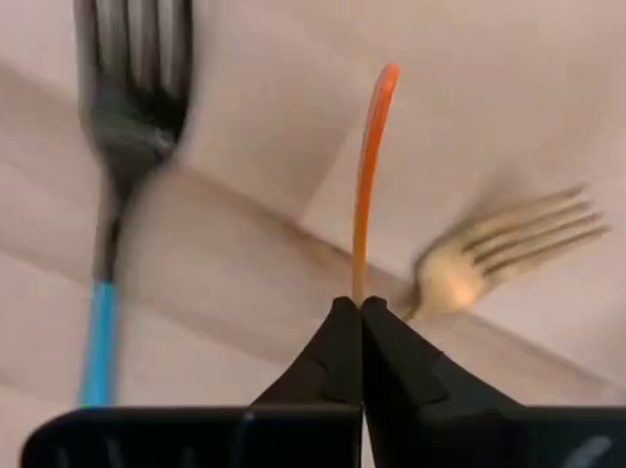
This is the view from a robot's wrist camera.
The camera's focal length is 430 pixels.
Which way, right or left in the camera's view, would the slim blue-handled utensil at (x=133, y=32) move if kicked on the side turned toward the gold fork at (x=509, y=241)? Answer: left
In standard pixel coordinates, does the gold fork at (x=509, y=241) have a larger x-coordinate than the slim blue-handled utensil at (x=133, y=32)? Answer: yes
